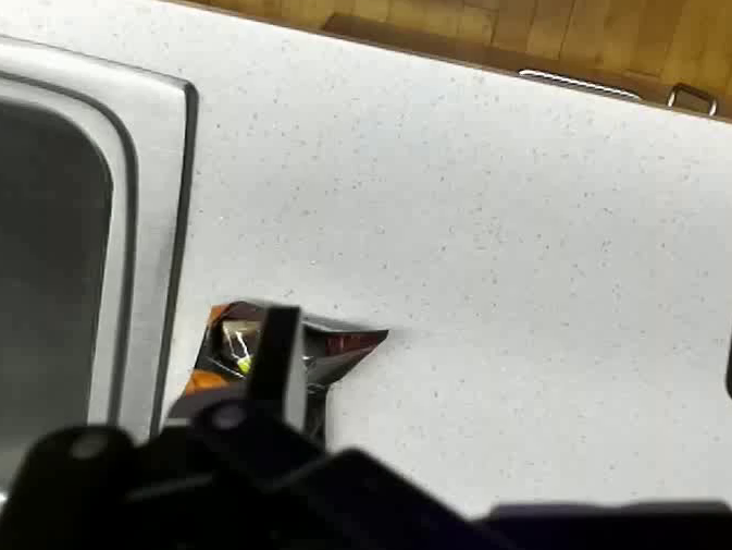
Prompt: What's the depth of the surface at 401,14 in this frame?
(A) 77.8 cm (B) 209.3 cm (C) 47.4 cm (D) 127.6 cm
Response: D

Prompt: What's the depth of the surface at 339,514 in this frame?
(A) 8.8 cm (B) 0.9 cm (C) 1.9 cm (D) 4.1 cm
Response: A

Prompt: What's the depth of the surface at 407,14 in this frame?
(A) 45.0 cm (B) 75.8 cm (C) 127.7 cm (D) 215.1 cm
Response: C

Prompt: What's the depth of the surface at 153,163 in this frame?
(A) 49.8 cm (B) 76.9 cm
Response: A

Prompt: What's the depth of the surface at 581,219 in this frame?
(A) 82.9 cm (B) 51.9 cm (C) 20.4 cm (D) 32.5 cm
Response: B

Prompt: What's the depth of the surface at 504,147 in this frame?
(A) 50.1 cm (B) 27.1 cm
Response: A

